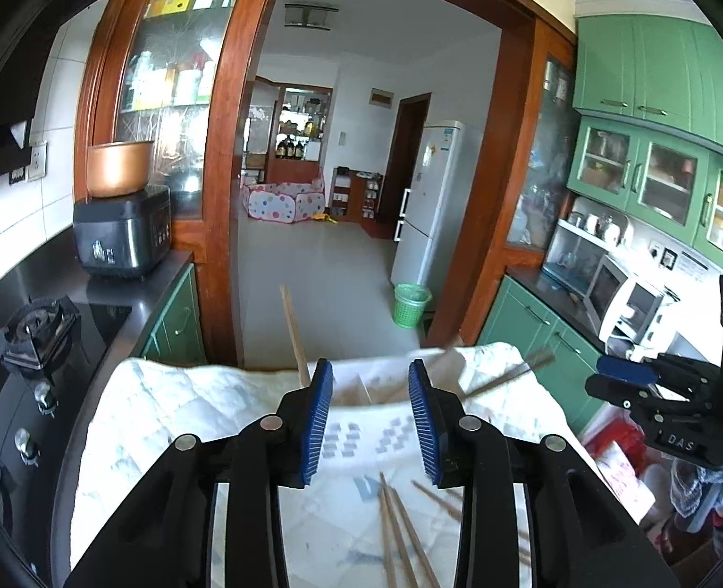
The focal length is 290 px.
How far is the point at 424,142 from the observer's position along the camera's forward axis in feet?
6.53

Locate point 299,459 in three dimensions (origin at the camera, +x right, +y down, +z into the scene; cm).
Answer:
(-1.6, 4.3, 6.6)

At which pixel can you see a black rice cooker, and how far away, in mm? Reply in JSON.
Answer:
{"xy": [123, 236], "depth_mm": 549}

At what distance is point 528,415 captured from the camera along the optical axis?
427 millimetres

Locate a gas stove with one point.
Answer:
(31, 328)

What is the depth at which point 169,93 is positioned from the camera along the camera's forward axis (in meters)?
0.63

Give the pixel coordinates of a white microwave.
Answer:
(621,303)

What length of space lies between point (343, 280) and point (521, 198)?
5.483 ft

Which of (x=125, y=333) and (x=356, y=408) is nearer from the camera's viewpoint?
(x=356, y=408)

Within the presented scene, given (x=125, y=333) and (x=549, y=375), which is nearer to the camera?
(x=125, y=333)

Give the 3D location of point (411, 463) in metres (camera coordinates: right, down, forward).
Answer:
(0.065, 0.226, 0.338)

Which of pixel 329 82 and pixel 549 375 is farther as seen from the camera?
pixel 329 82

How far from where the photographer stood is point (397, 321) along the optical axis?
6.876 ft

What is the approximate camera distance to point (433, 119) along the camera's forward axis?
2.83m

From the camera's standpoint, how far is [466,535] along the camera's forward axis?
4.2cm

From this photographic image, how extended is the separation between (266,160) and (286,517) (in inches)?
193.41

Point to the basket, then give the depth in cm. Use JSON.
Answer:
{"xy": [367, 432], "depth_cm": 27.2}

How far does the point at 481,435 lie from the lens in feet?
0.22

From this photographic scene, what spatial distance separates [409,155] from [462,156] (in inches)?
86.73

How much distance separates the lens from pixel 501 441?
0.06m

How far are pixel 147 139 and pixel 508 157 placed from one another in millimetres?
1423
